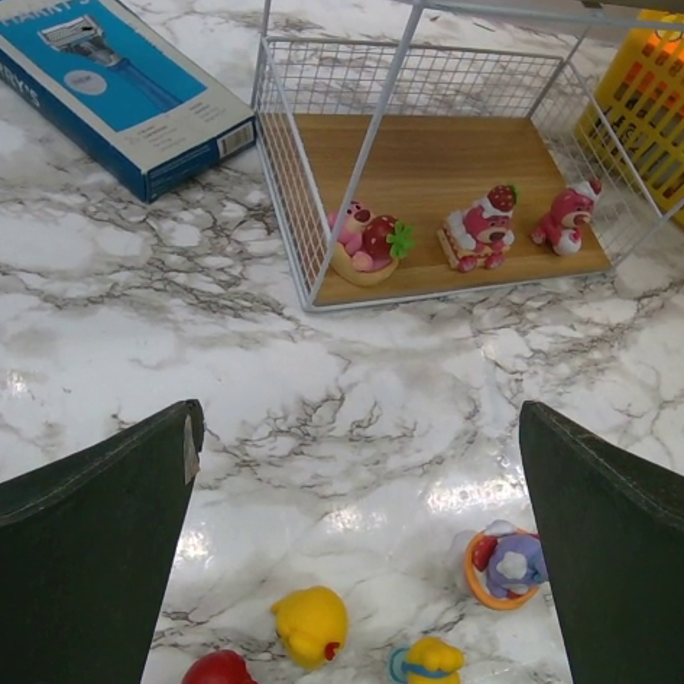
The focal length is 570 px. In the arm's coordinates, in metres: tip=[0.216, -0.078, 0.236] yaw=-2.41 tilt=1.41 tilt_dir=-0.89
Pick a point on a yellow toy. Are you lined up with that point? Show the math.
Yellow toy: at (310, 615)
Going straight down, the gripper lands at: (262, 556)
Error right in the picture ≈ 0.021 m
Error up in the picture ≈ -0.035 m
Picture right, in the arm's axes = (cos(yaw), sin(yaw)) = (cos(-2.41), sin(-2.41)) = (-0.744, -0.668)
Picture up, in the arm's axes = (-sin(yaw), cos(yaw)) = (0.668, -0.744)
Move = error right · picture right + error up · picture up = 0.021 · (-0.744, -0.668) + (-0.035) · (0.668, -0.744) = (-0.039, 0.012) m
Goal = tip + move = (0.216, -0.078) + (-0.039, 0.012) = (0.177, -0.066) m
Distance to move = √((-0.039)² + 0.012²) = 0.041 m
Lined up (within 0.02 m)? 0.041 ≥ 0.02, so no
